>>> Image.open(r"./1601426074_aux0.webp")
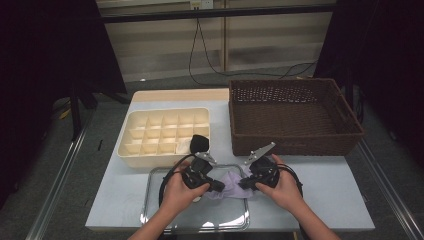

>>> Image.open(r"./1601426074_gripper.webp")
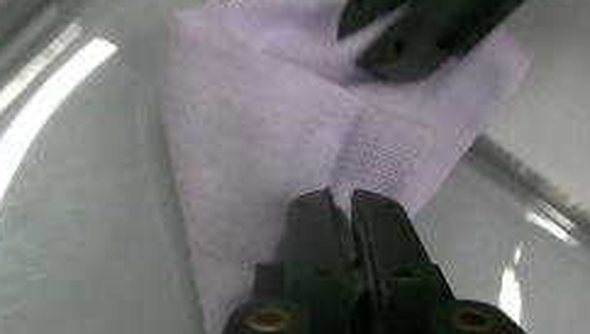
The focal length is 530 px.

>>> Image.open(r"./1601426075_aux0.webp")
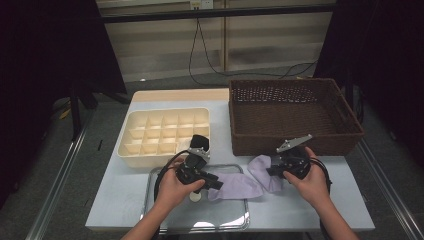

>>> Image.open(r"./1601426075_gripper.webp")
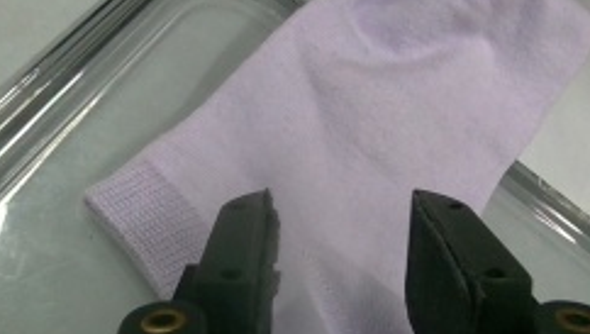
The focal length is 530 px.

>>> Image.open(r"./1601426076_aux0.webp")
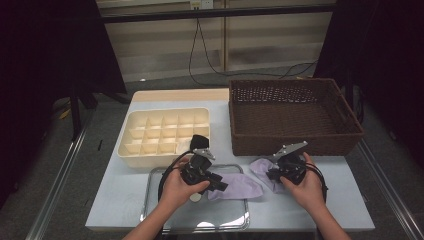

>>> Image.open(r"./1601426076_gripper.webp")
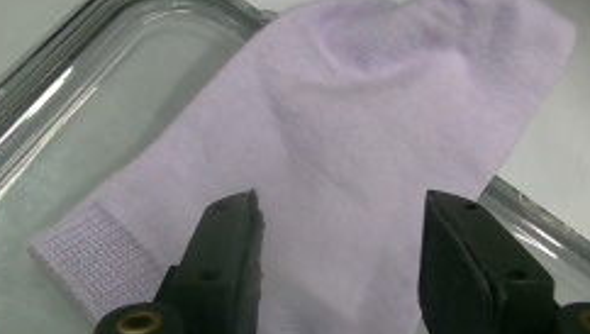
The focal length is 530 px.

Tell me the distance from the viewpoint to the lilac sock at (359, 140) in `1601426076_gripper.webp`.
In camera coordinates, the lilac sock at (359, 140) in `1601426076_gripper.webp` has a depth of 0.136m.

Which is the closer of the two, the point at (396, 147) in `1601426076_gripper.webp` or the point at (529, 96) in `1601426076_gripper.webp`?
Comparing the point at (396, 147) in `1601426076_gripper.webp` with the point at (529, 96) in `1601426076_gripper.webp`, the nearer to the camera is the point at (396, 147) in `1601426076_gripper.webp`.

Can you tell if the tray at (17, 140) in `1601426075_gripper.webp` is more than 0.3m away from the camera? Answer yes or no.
No

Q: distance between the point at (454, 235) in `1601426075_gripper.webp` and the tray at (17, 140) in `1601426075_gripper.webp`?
In the real scene, the point at (454, 235) in `1601426075_gripper.webp` and the tray at (17, 140) in `1601426075_gripper.webp` are separated by 0.095m, point to point.

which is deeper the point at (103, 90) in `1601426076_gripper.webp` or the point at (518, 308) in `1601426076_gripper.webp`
For the point at (103, 90) in `1601426076_gripper.webp` versus the point at (518, 308) in `1601426076_gripper.webp`, the deeper object is the point at (103, 90) in `1601426076_gripper.webp`.

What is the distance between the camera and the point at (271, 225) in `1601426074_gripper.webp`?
Measured from the camera, the point at (271, 225) in `1601426074_gripper.webp` is 0.108m away.

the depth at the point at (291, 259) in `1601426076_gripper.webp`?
Relative to the camera, the point at (291, 259) in `1601426076_gripper.webp` sits at a depth of 0.115m.

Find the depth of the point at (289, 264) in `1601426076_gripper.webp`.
The point at (289, 264) in `1601426076_gripper.webp` is at a depth of 0.114m.

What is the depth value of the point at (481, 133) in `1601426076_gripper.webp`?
The range from the camera to the point at (481, 133) in `1601426076_gripper.webp` is 0.156m.

